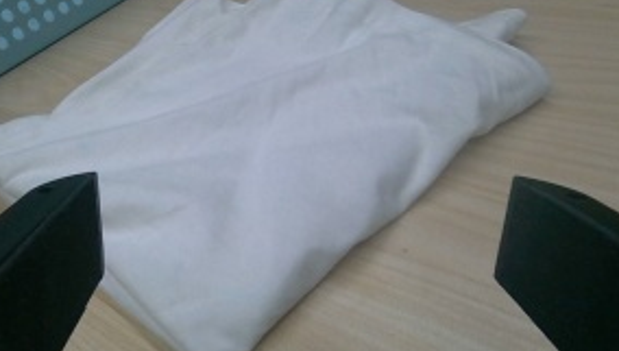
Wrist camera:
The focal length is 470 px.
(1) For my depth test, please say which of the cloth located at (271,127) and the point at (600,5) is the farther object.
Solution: point at (600,5)
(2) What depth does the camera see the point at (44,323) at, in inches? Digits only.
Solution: 2.6
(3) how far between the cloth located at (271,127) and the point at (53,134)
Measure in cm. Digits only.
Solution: 11.6
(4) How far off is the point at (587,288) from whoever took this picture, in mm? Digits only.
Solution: 80
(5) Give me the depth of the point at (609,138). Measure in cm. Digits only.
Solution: 19.9
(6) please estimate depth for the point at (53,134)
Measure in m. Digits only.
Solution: 0.231
